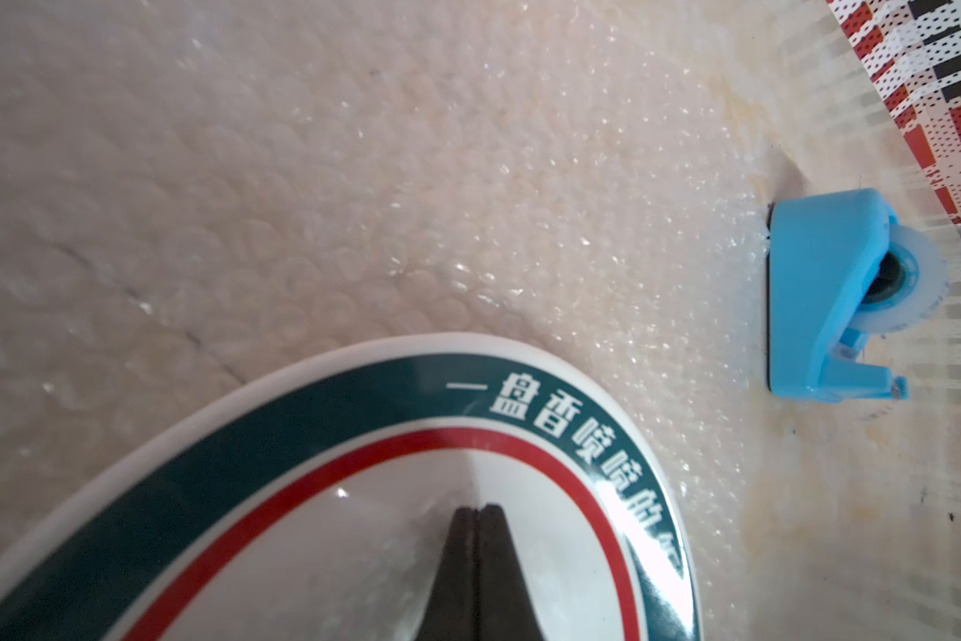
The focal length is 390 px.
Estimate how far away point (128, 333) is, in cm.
6.8
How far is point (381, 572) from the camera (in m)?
0.09
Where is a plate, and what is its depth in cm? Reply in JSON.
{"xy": [276, 444], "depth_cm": 7.3}
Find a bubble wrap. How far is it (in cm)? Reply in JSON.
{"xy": [335, 175], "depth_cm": 8.7}
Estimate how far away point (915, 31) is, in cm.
35.5
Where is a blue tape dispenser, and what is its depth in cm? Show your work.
Position in the image: (811, 296)
Endpoints: (857, 190), (858, 398)
Size in pixels = √((858 − 857)² + (398 − 190)²) = 208 px
Physical size ≈ 9.4 cm
Depth = focal length × physical size / size in pixels = 390 × 9.4 / 208 = 17.6 cm
